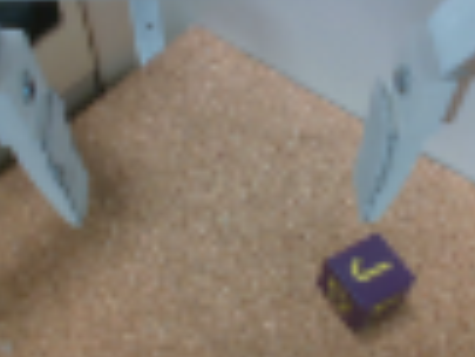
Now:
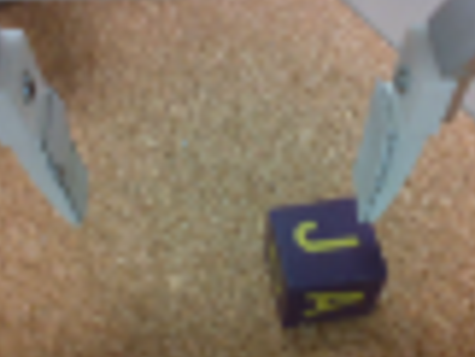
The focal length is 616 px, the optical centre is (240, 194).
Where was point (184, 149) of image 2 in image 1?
[227, 226]
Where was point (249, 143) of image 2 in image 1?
[270, 207]
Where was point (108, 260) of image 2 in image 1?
[216, 325]
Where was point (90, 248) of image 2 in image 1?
[200, 321]
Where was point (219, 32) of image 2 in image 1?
[207, 125]
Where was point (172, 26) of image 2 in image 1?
[170, 130]
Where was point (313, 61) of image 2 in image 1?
[285, 130]
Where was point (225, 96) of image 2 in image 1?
[236, 176]
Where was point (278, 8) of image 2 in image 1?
[241, 94]
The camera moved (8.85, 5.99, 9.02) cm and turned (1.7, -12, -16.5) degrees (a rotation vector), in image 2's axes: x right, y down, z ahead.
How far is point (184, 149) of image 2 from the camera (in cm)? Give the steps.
Match in image 1: (227, 226)
Lens distortion: small
With the camera's turn undone = (227, 226) rotated by (-1.7, 12, 16.5) degrees = (344, 258)
Disparity in x = 344 - 184 = 160 px
Pixels from centre = 344 - 240 = 104 px
Depth = (focal length × move right - pixels from centre × move ahead) / disparity = (616 × 8.85 - 104 × 9.02) / 160 = (5451.6 - 938.08) / 160 = 4513.52 / 160 = 28.2 cm
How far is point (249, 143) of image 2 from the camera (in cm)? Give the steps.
Match in image 1: (270, 207)
Lens distortion: small
With the camera's turn undone = (270, 207) rotated by (-1.7, 12, 16.5) degrees = (393, 253)
Disparity in x = 393 - 249 = 144 px
Pixels from centre = 393 - 240 = 153 px
Depth = (focal length × move right - pixels from centre × move ahead) / disparity = (616 × 8.85 - 153 × 9.02) / 144 = (5451.6 - 1380.06) / 144 = 4071.54 / 144 = 28.3 cm
